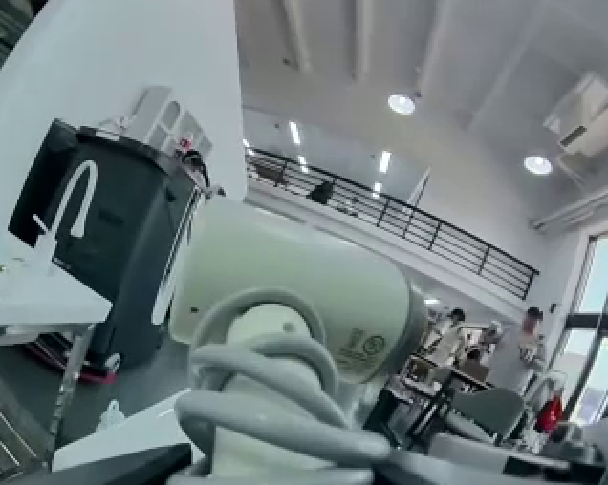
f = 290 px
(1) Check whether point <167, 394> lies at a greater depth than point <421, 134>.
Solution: No.
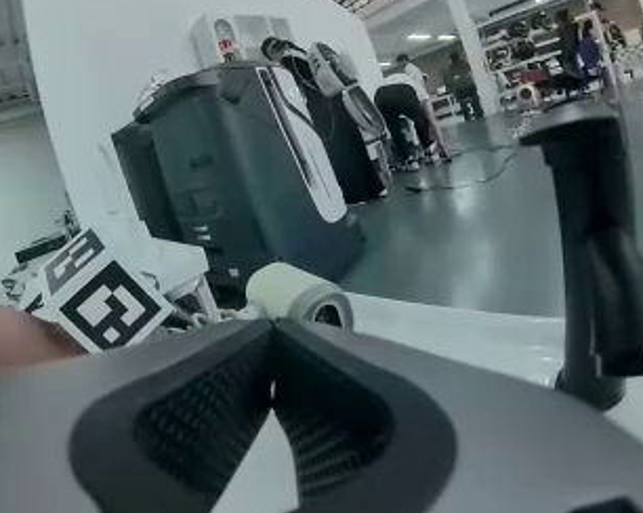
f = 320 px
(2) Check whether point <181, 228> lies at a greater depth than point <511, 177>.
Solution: No.
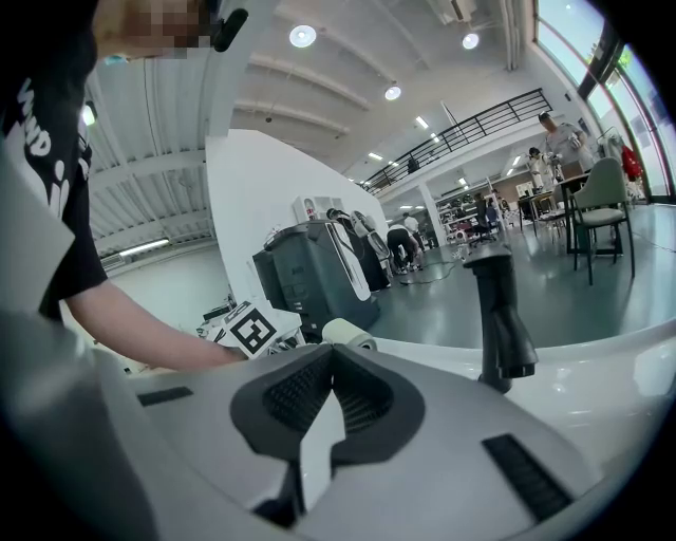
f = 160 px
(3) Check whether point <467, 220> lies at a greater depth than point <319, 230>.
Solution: Yes.
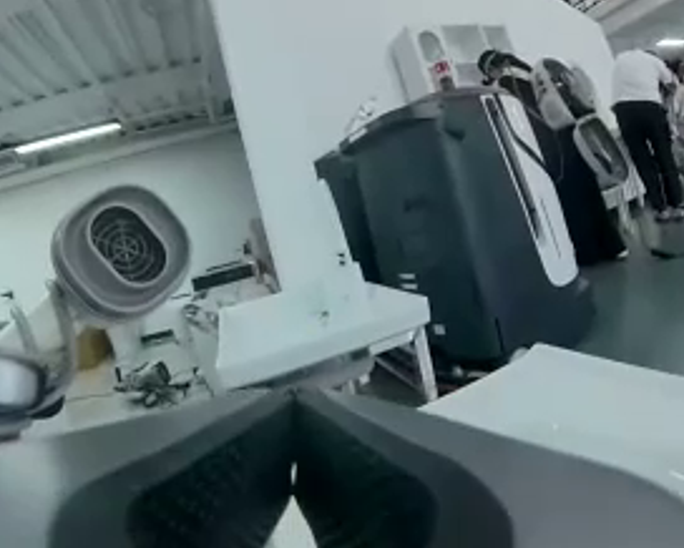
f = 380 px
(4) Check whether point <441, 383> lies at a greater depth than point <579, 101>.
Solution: No.
